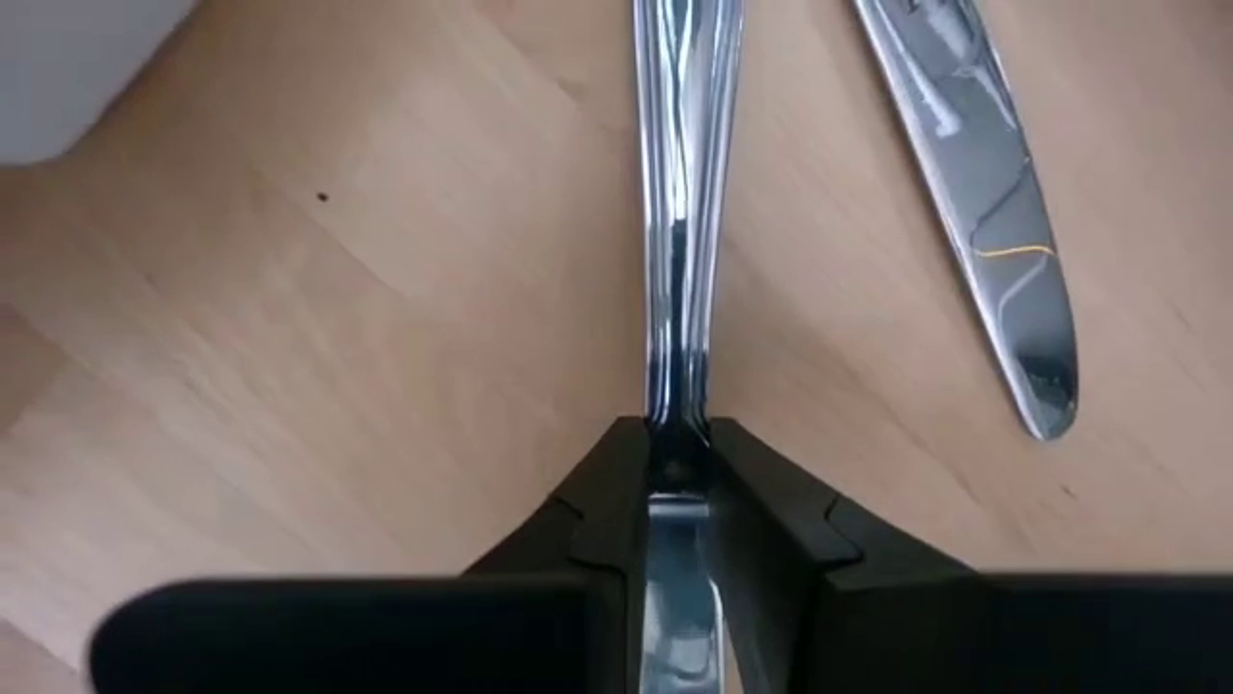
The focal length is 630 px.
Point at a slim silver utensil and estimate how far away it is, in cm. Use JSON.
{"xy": [935, 54], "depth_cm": 11.4}
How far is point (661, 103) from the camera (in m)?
0.109
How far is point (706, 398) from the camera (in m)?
0.114
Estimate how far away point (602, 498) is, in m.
0.073
